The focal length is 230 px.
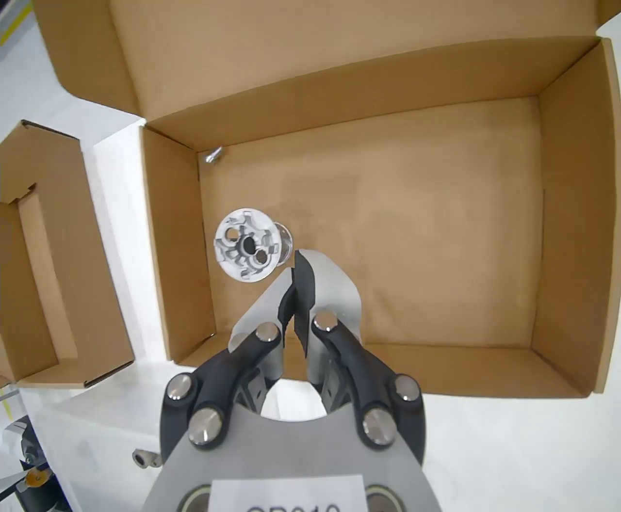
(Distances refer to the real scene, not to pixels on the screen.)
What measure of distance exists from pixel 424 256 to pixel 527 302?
88 millimetres

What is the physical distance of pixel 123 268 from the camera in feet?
1.010

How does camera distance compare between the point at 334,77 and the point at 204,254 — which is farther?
the point at 204,254

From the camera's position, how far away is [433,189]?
0.191 m

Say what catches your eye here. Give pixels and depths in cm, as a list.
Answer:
- silver flanged hub (246, 249): 18.6 cm
- small bolt (211, 154): 23.4 cm

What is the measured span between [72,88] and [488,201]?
0.309 m

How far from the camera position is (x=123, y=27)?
0.149m

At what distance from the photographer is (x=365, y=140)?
202 millimetres

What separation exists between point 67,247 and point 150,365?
18.0cm

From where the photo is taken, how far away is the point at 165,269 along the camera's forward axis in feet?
0.670

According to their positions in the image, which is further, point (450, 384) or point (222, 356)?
point (450, 384)

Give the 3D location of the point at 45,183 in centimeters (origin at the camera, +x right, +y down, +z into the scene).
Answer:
(-29.1, -8.5, 24.9)

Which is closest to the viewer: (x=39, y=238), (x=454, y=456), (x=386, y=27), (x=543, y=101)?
(x=386, y=27)

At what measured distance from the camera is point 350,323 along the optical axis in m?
0.095

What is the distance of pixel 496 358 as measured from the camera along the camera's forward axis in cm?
17.8

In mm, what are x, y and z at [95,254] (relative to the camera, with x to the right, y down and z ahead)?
(-260, -4, 290)

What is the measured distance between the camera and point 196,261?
0.778 feet

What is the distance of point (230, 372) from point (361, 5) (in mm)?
196
